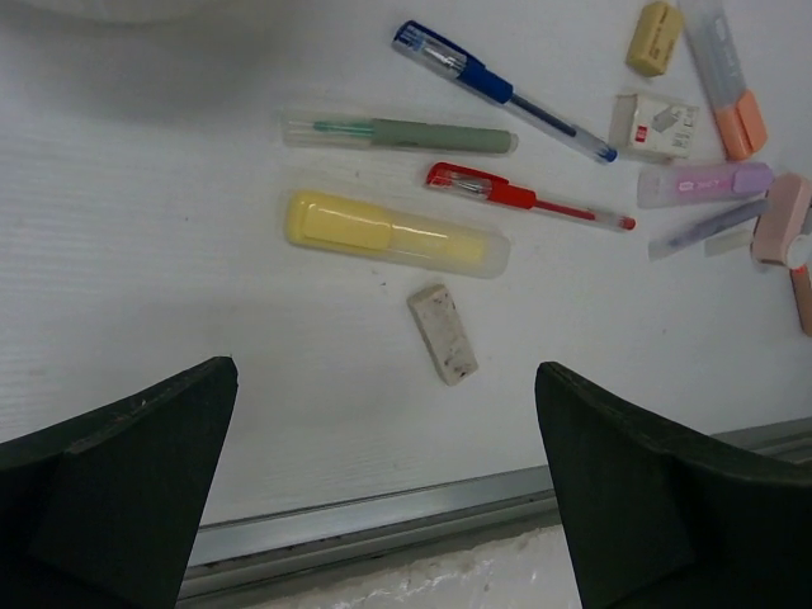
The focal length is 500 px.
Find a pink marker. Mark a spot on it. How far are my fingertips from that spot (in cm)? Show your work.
Where the fingertips would meet: at (382, 368), depth ~ 14.9 cm
Pink marker: at (664, 187), depth ~ 29.9 cm
Forward = object depth - fingertip depth = 29.9 - 14.9 = 15.0 cm
Right of the fingertips ~ 16.5 cm
Down from the fingertips ~ -9.3 cm
Distance = sqrt(forward**2 + right**2 + down**2) = sqrt(15.0**2 + 16.5**2 + (-9.3)**2) = 24.2 cm
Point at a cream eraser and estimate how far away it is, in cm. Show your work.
Position in the image: (433, 307)
Opposite edges: (425, 343), (462, 327)
Size in pixels = sqrt((462 - 425)**2 + (343 - 327)**2) = 40 px
Real size ~ 2.2 cm
Depth = focal length * real size / size in pixels = 500 * 2.2 / 40 = 27.5 cm
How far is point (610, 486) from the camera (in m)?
0.10
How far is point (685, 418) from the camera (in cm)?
39.2
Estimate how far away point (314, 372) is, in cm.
24.2
